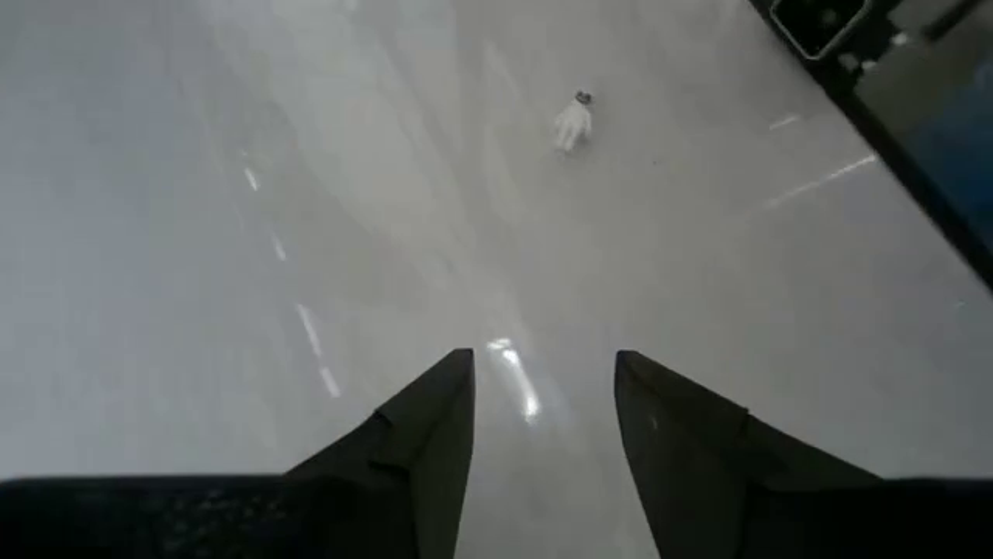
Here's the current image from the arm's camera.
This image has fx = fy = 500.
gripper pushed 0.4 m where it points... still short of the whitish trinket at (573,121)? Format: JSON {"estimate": false}
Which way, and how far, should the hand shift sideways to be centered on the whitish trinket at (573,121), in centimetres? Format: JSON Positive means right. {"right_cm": 2.8}
